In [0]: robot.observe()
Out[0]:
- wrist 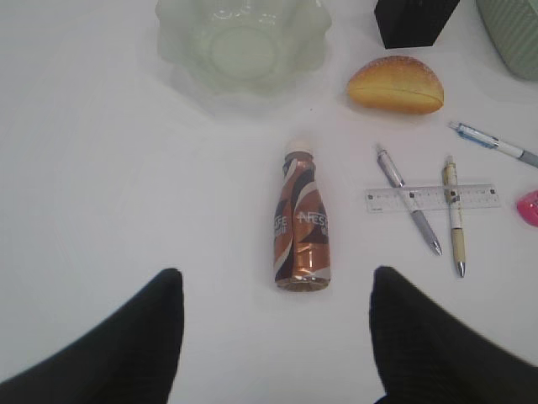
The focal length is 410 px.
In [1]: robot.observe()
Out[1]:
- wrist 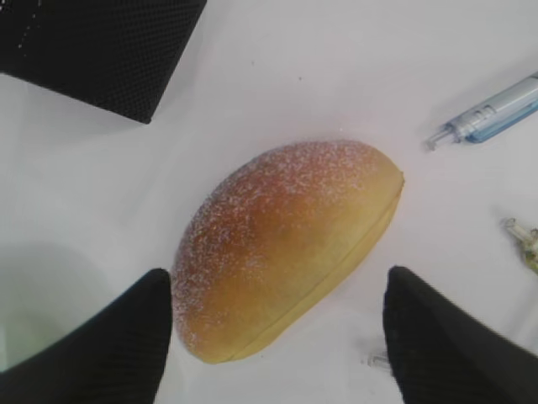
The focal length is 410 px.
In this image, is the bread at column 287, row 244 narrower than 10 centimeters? Yep.
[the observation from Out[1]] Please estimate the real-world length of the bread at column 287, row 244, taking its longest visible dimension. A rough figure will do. 10 centimeters.
